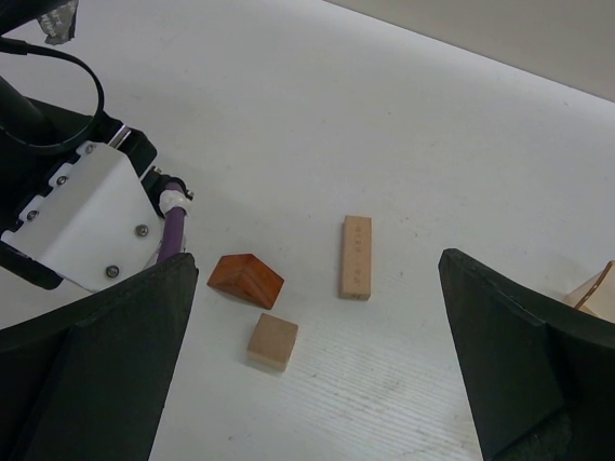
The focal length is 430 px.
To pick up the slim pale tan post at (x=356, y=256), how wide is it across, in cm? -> Side to side, the width of the slim pale tan post at (x=356, y=256) is about 2.7 centimeters.
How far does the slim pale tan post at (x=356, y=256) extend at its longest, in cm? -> Physically, the slim pale tan post at (x=356, y=256) is about 7.7 centimeters in length.
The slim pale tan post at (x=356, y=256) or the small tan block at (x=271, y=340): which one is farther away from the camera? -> Depth comparison of the slim pale tan post at (x=356, y=256) and the small tan block at (x=271, y=340): the farther is the slim pale tan post.
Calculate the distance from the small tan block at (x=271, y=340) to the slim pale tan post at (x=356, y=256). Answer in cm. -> The estimated distance from the slim pale tan post at (x=356, y=256) to the small tan block at (x=271, y=340) is 10.5 centimeters.
